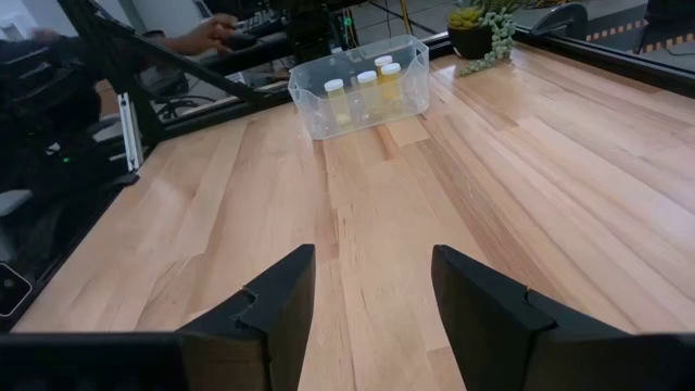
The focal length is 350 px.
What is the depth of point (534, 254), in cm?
25.9
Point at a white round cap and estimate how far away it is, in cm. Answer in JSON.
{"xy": [367, 76], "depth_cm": 48.9}
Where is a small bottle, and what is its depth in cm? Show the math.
Position in the image: (333, 88)
Edge pixels: (332, 79), (346, 123)
Span in the image = √((346 - 332)² + (123 - 79)²) = 46 px
Actual span ≈ 6.4 cm
Depth = focal length × actual span / span in the image = 350 × 6.4 / 46 = 48.7 cm
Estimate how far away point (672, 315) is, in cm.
20.0
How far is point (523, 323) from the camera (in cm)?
6.2
